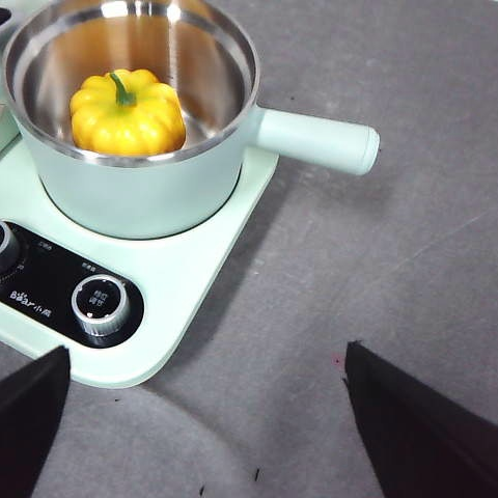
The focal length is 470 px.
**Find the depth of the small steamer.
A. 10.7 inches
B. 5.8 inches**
A. 10.7 inches

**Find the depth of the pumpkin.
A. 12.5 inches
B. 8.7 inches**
A. 12.5 inches

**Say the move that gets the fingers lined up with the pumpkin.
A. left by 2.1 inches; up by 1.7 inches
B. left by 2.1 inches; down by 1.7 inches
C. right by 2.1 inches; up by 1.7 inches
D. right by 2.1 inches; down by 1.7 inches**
A. left by 2.1 inches; up by 1.7 inches

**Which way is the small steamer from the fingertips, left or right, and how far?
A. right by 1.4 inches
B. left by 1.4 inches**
B. left by 1.4 inches

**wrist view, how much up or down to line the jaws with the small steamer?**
Up by 0.3 inches.

